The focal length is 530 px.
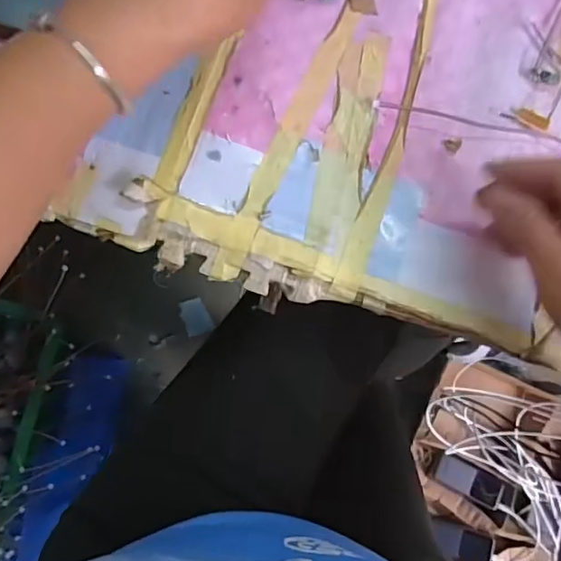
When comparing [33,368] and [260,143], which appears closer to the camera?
[260,143]

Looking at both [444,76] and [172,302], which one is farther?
[172,302]

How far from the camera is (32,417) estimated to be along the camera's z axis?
1.975 feet

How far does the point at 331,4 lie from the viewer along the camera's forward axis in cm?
36.2

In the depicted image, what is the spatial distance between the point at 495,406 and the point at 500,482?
0.447 feet

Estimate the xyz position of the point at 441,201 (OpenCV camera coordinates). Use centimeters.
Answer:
(10.9, -5.4, 35.6)

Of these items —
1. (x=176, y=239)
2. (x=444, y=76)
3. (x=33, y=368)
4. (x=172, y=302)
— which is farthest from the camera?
(x=172, y=302)

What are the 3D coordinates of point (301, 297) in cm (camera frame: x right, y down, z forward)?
(1.4, 1.1, 34.3)

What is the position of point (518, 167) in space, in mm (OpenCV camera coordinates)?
(131, -63, 289)

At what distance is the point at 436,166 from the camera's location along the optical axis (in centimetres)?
35.9

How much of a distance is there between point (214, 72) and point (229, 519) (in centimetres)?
30.5

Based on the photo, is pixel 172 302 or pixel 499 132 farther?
pixel 172 302

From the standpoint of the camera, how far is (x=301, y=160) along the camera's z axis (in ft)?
1.130

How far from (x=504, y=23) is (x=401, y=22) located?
0.259 feet

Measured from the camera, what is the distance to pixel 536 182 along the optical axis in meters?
0.280

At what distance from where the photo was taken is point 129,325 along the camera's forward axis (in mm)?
1028

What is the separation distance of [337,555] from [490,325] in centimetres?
17.7

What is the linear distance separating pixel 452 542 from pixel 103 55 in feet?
3.221

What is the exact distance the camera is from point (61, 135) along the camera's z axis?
0.266m

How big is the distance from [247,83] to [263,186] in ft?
0.231

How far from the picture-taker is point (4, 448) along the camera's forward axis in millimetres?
612

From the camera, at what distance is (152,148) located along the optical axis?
344 millimetres

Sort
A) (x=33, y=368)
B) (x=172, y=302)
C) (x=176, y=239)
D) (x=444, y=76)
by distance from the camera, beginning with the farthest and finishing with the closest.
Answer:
(x=172, y=302)
(x=33, y=368)
(x=444, y=76)
(x=176, y=239)
